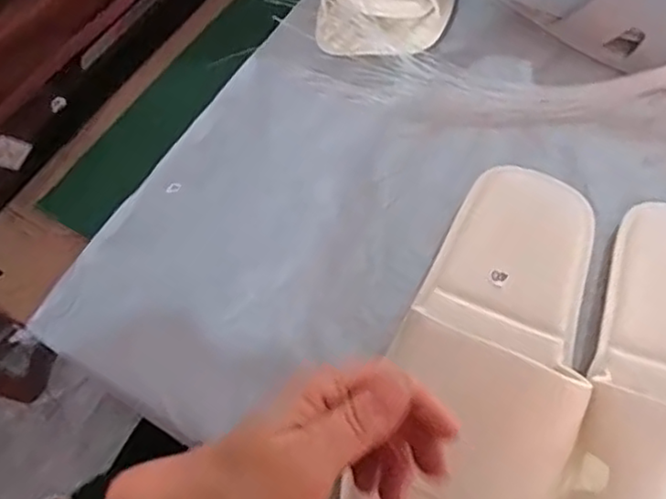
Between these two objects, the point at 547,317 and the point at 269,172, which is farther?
the point at 269,172

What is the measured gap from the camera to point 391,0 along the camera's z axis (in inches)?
20.21

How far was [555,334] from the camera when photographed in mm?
424

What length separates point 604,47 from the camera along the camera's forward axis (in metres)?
0.51

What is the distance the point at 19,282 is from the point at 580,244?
1.228 ft

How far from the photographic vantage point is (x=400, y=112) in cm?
50.0

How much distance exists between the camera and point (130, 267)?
462 mm

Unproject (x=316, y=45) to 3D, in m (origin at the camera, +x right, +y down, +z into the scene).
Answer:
(-0.013, -0.168, 0.527)

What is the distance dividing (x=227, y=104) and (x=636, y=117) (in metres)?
0.31

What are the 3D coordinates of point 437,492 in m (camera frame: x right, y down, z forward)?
(0.056, 0.126, 0.375)

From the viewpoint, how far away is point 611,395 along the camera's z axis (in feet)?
1.20

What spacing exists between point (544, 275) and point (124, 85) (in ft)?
1.15

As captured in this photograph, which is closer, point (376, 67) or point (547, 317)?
point (547, 317)

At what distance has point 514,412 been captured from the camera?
0.37m

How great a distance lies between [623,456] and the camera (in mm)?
360

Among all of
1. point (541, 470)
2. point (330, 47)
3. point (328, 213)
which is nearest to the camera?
point (541, 470)

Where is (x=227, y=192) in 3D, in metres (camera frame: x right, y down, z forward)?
(-0.076, -0.044, 0.483)

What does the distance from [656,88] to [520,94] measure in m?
0.10

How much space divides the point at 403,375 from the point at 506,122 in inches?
10.58

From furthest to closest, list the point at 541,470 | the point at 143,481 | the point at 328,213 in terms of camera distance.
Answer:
the point at 328,213 → the point at 541,470 → the point at 143,481

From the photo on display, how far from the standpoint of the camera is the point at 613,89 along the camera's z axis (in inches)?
19.54

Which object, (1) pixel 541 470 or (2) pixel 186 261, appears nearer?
(1) pixel 541 470

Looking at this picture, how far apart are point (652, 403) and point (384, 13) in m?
0.33
